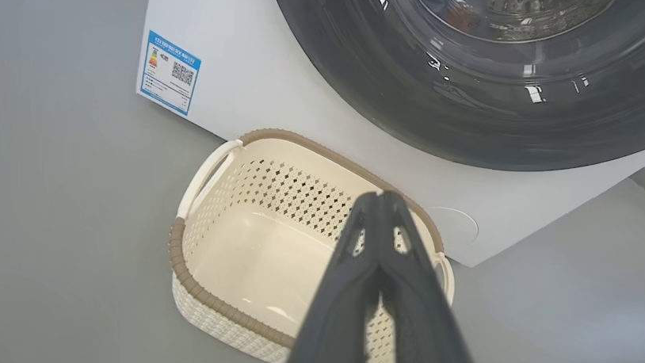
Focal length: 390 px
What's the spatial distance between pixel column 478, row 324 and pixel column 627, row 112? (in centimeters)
41.3 cm
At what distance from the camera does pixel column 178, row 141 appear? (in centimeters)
57.3 cm
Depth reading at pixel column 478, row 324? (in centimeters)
61.5 cm
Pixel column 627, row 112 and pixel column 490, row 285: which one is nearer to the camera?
pixel column 627, row 112
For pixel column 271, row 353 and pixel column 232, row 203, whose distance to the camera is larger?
pixel column 232, row 203
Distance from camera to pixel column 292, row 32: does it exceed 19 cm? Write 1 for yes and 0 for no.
1
